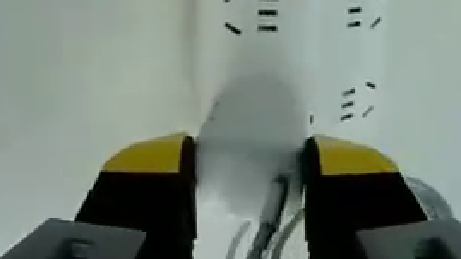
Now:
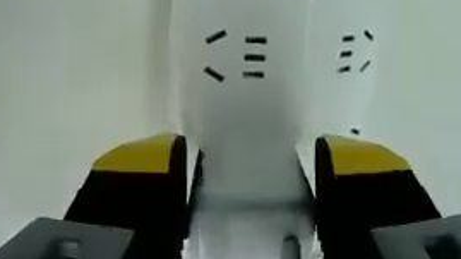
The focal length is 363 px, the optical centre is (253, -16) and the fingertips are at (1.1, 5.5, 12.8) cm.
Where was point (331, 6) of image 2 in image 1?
out of view
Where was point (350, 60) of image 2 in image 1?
[359, 17]
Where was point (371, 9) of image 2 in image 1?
out of view
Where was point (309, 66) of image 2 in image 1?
[318, 21]
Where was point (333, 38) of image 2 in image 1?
out of view
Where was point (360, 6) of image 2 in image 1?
out of view
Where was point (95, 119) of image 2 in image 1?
[126, 90]
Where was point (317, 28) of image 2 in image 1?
out of view
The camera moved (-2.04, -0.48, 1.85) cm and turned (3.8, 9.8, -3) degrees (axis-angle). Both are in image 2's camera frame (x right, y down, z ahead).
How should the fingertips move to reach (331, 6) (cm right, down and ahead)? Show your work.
In image 1: out of view, so can't triangulate
Estimated depth ≈ 13.6 cm
Right of the camera = (x - centre x) · depth / focal length = (331 - 253) · 13.6 / 363 = 2.9 cm
Down from the camera = (y - centre y) · depth / focal length = (6 - (-16)) · 13.6 / 363 = 0.8 cm
Offset = (right, down, depth) - fingertips = (2.9, 0.8, 13.6) - (1.1, 5.5, 12.8) = (1.8, -4.7, 0.8) cm
Is that point where the fingertips would close? no
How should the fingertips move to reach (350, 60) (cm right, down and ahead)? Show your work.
In image 1: (359, 17)
Lens distortion: small
Without the rotation = (359, 17) rotated by (-3.8, -9.8, 3) degrees = (292, 44)
Shift in x = 292 - 350 = -58 px
Pixels from centre = 292 - 253 = 39 px
Depth = (focal length · move right - pixels from centre · move ahead) / shift = (363 · (-2.04) - 39 · 1.85) / (-58) = (-740.52 - 72.15) / (-58) = -812.67 / (-58) = 14.0 cm
Right of the camera ≈ 3.9 cm
Down from the camera ≈ 3.1 cm
Offset = (right, down, depth) - fingertips = (3.9, 3.1, 14.0) - (1.1, 5.5, 12.8) = (2.8, -2.4, 1.2) cm
Is that point where the fingertips would close? no
